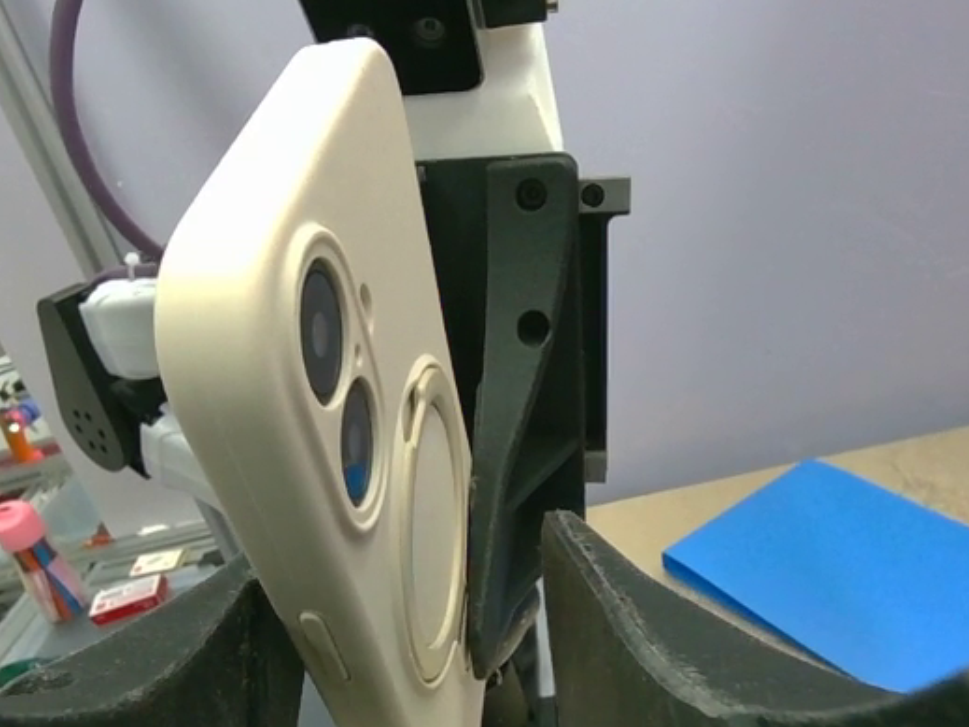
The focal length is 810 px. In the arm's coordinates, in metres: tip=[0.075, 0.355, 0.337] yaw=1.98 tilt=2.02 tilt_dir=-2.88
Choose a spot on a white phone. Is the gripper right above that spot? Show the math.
White phone: at (303, 346)
Where the gripper would land: (431, 534)
Error right in the image ≈ 0.003 m
Error up in the image ≈ -0.049 m (measured parallel to the ground, though from here the point appears above the landing spot)
Image right, in the arm's axes = (cos(yaw), sin(yaw)) = (cos(1.98), sin(1.98)) = (-0.398, 0.917)
Image up, in the arm's axes = (-sin(yaw), cos(yaw)) = (-0.917, -0.398)
Move = error right × image right + error up × image up = 0.003 × (-0.398, 0.917) + (-0.049) × (-0.917, -0.398) = (0.044, 0.022) m
Target = tip + move = (0.075, 0.355) + (0.044, 0.022) = (0.119, 0.377) m
Distance to move = √(0.044² + 0.022²) = 0.049 m
Lined up (within 0.02 m)? 0.049 ≥ 0.02, so no
